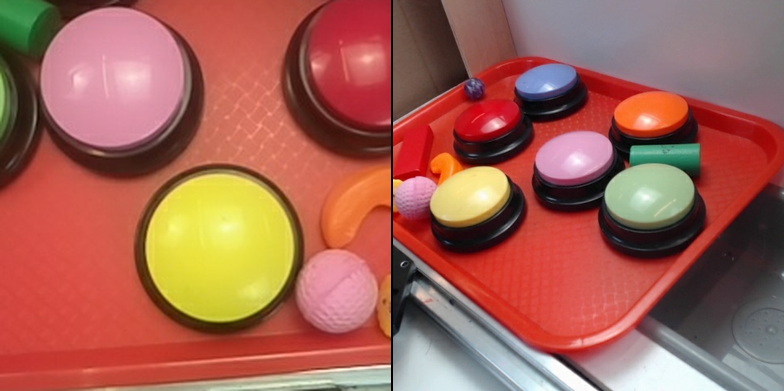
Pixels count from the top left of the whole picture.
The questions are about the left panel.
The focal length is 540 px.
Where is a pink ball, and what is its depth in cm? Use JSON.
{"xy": [336, 290], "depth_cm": 25.8}
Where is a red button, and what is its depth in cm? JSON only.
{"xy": [370, 62], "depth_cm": 25.9}
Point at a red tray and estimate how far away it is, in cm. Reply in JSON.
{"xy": [66, 334], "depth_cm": 28.7}
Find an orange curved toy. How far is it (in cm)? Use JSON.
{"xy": [370, 206], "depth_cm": 28.1}
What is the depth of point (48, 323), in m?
0.287
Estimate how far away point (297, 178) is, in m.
0.292
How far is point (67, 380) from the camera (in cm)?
27.6
